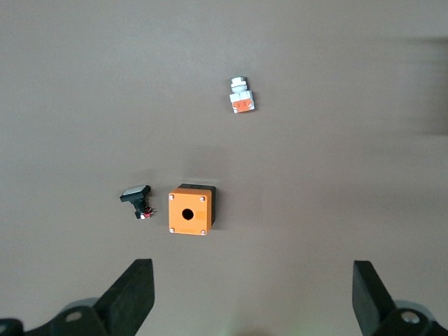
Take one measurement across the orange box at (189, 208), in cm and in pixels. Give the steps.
Physical span ≈ 8.2 cm
Opposite edges: (169, 208), (214, 210)
Span in the image = sqrt((214 - 169)^2 + (210 - 208)^2) = 45 px
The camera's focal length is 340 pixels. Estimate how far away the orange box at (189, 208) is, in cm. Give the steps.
Depth = focal length * physical span / span in the image = 340 * 8.2 / 45 = 62.0 cm
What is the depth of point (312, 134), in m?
0.63
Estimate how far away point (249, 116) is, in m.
0.64
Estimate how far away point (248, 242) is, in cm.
68.1
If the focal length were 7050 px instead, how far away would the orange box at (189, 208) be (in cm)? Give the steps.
Depth = focal length * physical span / span in the image = 7050 * 8.2 / 45 = 1284.7 cm
